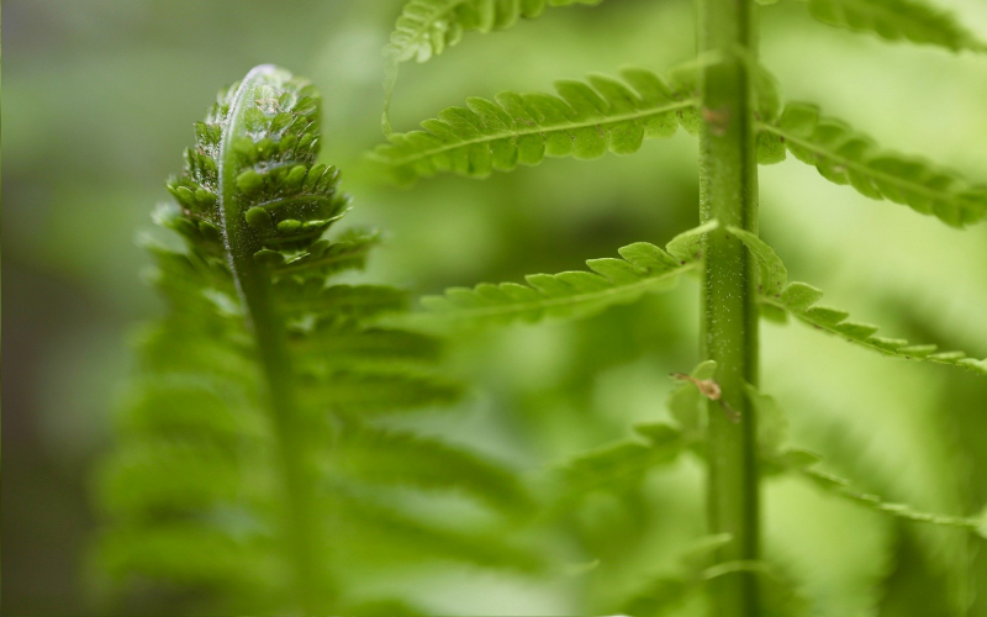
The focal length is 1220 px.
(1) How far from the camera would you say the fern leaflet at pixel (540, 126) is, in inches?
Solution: 4.3 in
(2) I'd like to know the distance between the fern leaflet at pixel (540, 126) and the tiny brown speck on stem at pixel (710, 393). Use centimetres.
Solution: 2.8 cm
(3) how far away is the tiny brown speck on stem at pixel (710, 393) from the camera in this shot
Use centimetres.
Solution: 10.7 cm
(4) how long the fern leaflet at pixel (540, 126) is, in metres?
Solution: 0.029 m
